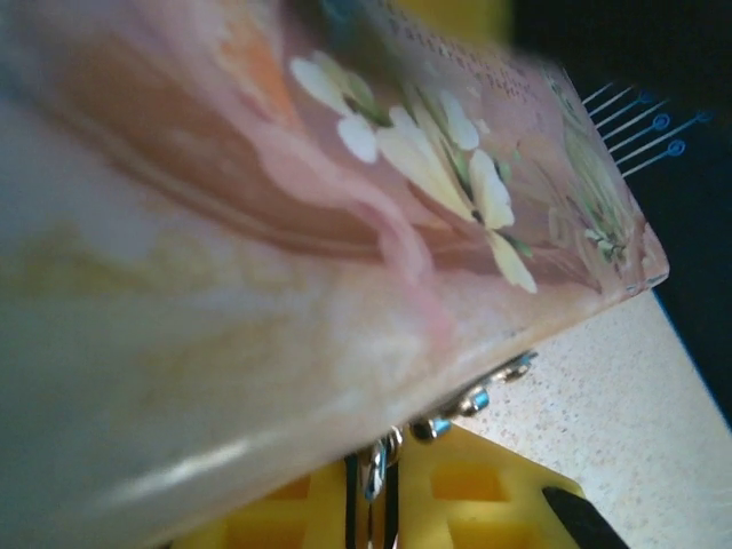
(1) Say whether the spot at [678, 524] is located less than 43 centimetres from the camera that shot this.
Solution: yes
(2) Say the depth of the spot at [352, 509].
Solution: About 5.8 centimetres from the camera.
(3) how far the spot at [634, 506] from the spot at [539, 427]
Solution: approx 9.7 centimetres
